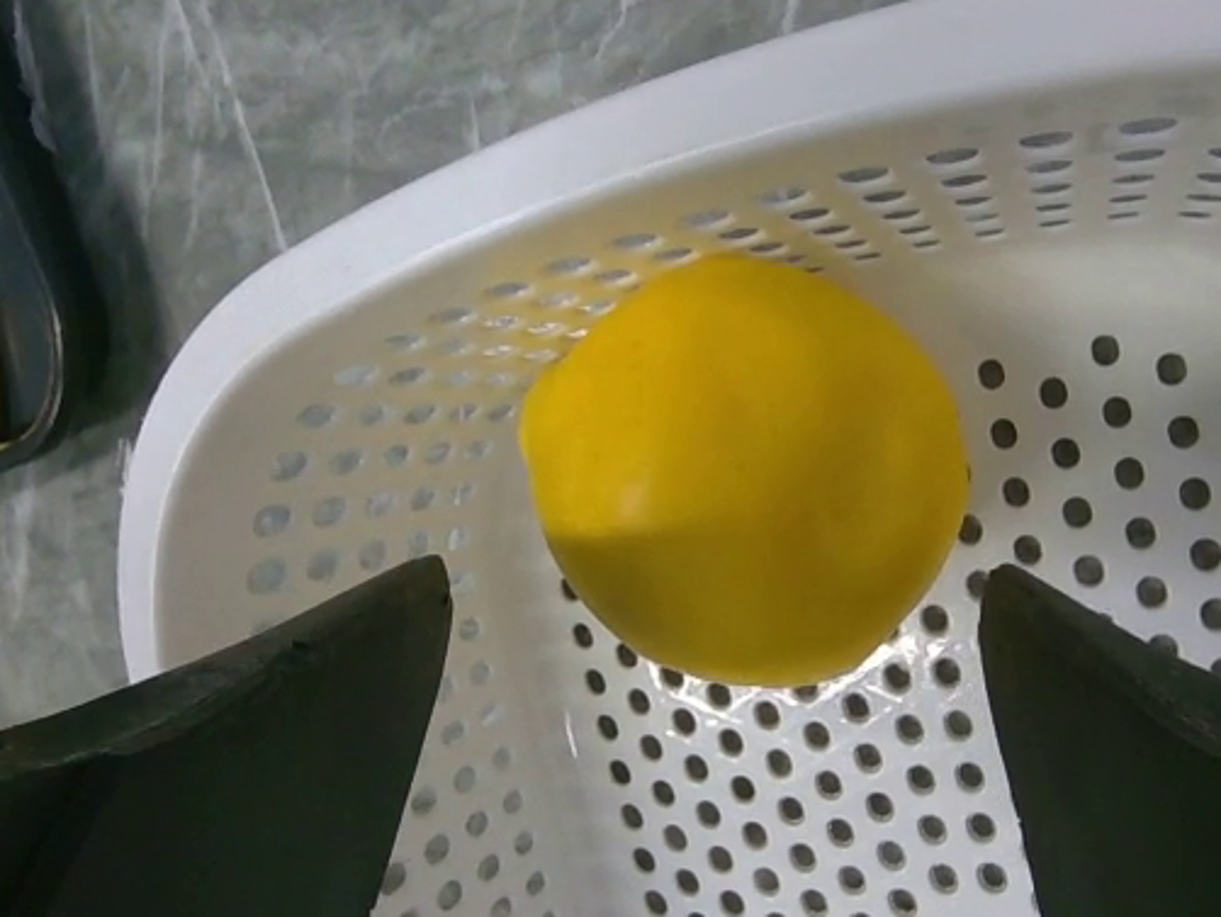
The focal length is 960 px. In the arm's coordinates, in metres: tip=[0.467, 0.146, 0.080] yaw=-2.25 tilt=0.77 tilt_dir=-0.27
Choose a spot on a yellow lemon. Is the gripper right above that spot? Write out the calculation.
Yellow lemon: at (747, 463)
Spot straight below the gripper: (706, 584)
Gap right in the image ~ 0.009 m
Gap up in the image ~ 0.022 m
Image right, in the arm's axes = (cos(yaw), sin(yaw)) = (cos(-2.25), sin(-2.25)) = (-0.628, -0.778)
Image up, in the arm's axes = (-sin(yaw), cos(yaw)) = (0.778, -0.628)
Move = gap right * image right + gap up * image up = 0.009 * (-0.628, -0.778) + 0.022 * (0.778, -0.628) = (0.011, -0.021) m
Target = tip + move = (0.467, 0.146) + (0.011, -0.021) = (0.478, 0.125) m
Length of the move = sqrt(0.011**2 + (-0.021)**2) = 0.024 m
Lined up (within 0.02 m)? 0.024 >= 0.02, so no
